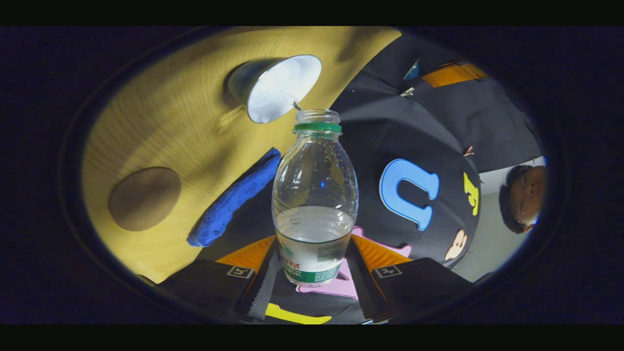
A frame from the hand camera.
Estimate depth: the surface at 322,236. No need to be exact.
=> 9 cm.
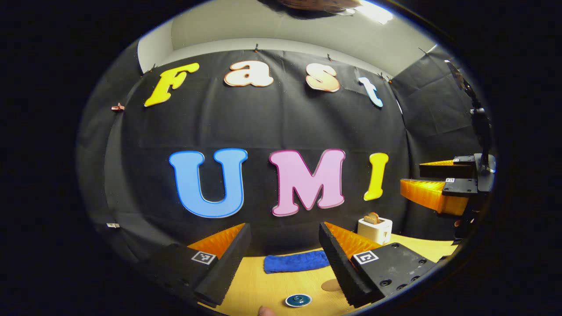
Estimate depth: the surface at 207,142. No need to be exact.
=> 47 cm.
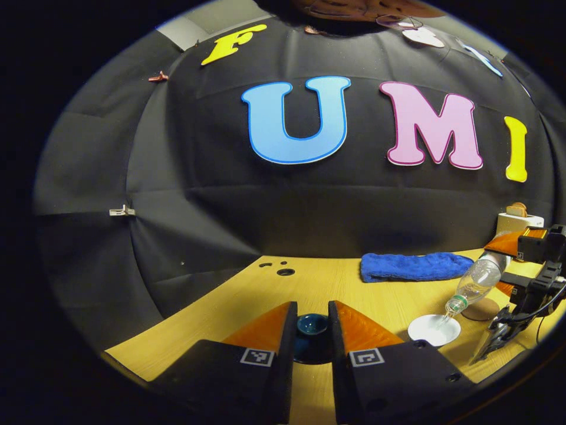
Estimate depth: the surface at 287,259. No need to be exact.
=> 66 cm.
